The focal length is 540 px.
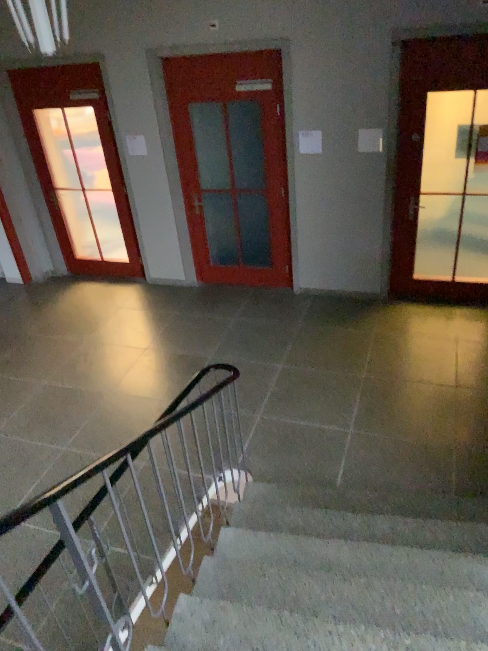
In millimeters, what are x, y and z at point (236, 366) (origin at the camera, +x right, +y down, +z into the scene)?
(-59, 430, 4863)

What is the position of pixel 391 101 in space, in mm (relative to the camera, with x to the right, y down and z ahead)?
(1273, -1856, 4629)

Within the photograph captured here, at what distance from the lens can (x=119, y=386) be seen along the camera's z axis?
15.8 feet

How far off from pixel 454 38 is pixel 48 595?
4.79 metres

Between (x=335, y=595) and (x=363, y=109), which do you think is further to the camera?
(x=363, y=109)

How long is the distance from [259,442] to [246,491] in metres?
0.67

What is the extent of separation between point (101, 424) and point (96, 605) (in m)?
2.52

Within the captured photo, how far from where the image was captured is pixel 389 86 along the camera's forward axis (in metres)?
4.55

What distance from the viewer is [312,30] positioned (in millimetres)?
4551

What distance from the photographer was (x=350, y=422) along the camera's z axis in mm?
4152

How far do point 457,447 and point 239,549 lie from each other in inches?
74.3

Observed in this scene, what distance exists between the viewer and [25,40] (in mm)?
3033

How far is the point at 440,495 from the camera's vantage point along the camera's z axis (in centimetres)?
336

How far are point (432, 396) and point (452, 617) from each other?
7.44 ft

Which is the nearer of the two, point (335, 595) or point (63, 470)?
point (335, 595)

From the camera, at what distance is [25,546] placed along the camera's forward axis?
3.37 meters

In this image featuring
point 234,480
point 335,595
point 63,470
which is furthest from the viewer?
point 63,470

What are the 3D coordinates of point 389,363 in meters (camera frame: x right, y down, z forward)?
(1.28, 0.40, 4.75)

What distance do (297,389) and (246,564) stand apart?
208 cm

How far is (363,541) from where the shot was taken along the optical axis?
9.08 ft

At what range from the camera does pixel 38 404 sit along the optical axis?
15.4ft

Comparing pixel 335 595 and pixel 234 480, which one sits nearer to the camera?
pixel 335 595

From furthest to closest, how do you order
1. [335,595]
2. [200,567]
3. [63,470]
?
[63,470]
[200,567]
[335,595]
